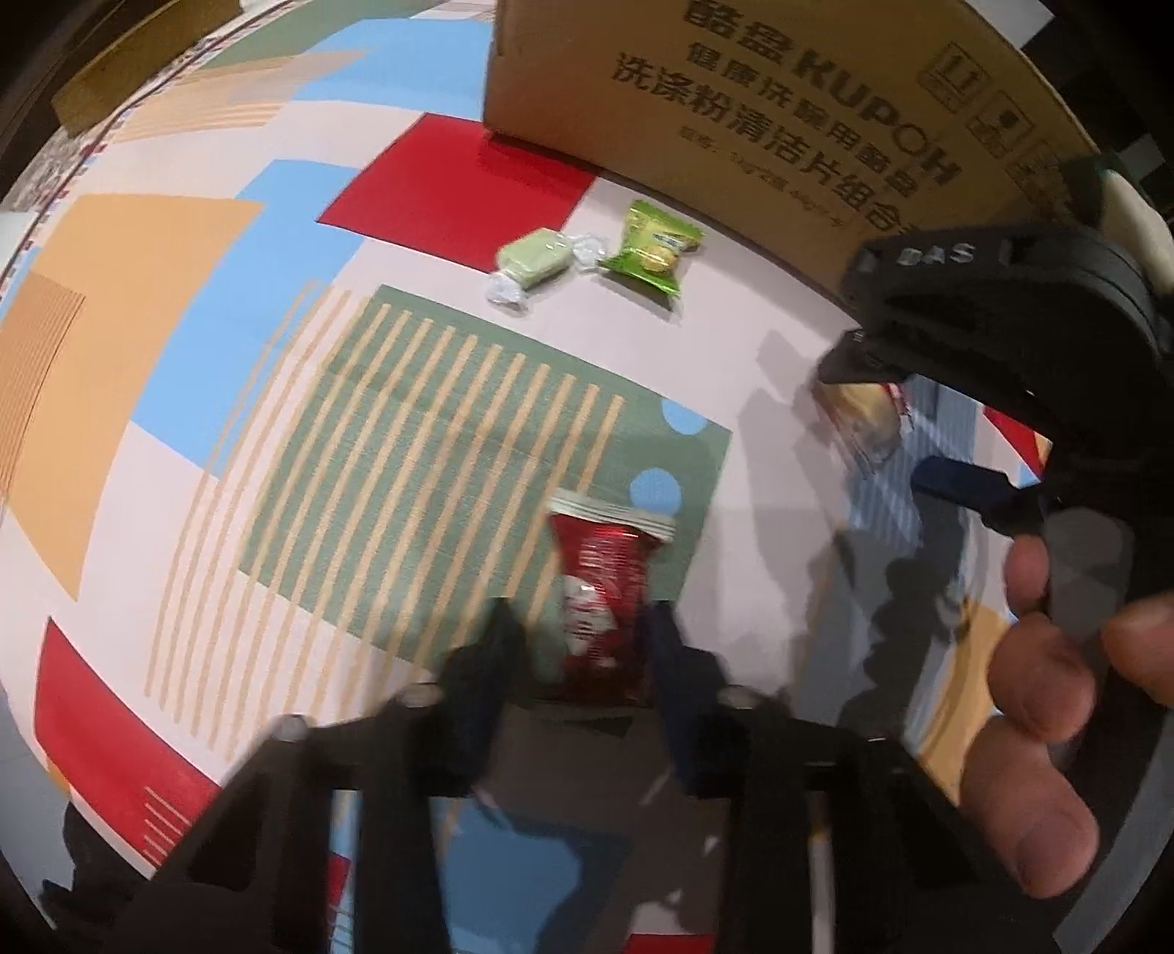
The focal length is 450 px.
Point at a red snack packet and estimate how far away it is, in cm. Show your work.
Pixel: (605, 541)
Endpoints: (576, 701), (614, 505)
Apparent size = √((614 - 576)² + (701 - 505)²) = 200 px
Real size ≈ 5.6 cm
Depth = focal length × real size / apparent size = 450 × 5.6 / 200 = 12.6 cm
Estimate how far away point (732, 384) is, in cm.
15.3
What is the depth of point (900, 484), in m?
0.164
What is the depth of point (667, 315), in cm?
15.2
